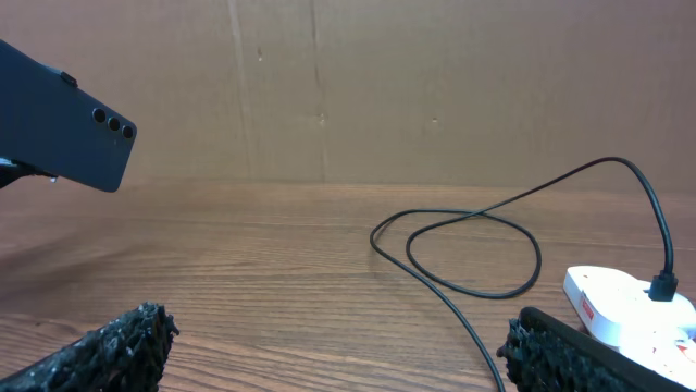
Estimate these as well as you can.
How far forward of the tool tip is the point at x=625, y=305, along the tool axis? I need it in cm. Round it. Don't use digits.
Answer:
Fifteen centimetres
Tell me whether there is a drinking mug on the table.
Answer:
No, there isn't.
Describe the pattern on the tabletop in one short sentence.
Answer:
The tabletop has a brown wood-grain pattern with darker streaks.
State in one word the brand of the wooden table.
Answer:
Unknown
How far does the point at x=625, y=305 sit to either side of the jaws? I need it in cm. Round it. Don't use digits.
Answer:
Right twenty-two centimetres
